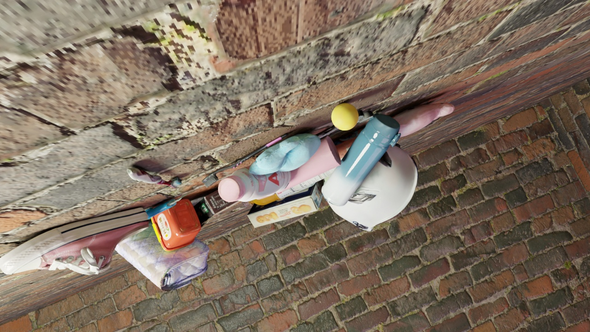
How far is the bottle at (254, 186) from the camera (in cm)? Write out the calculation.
Opposite edges: (218, 183), (288, 183)
Physical size across the line of sight ≈ 12.4 cm
Size in pixels = 288 − 218 = 70 px
Focal length ≈ 420 px
Distance = focal length × physical size / size in pixels = 420 × 12.4 / 70 = 74.4 cm
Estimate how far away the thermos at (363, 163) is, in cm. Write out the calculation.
Opposite edges: (392, 118), (330, 203)
Physical size across the line of sight ≈ 21.4 cm
Size in pixels = √((392 − 330)² + (203 − 118)²) = 105 px
Distance = focal length × physical size / size in pixels = 420 × 21.4 / 105 = 85.6 cm
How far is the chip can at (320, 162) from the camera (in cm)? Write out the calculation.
Opposite edges: (289, 192), (354, 137)
Physical size across the line of sight ≈ 18.9 cm
Size in pixels = √((354 − 289)² + (192 − 137)²) = 85 px
Distance = focal length × physical size / size in pixels = 420 × 18.9 / 85 = 93.4 cm
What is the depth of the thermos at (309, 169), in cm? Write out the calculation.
Opposite edges: (331, 140), (282, 190)
Physical size across the line of sight ≈ 14.5 cm
Size in pixels = √((331 − 282)² + (190 − 140)²) = 70 px
Distance = focal length × physical size / size in pixels = 420 × 14.5 / 70 = 87.0 cm
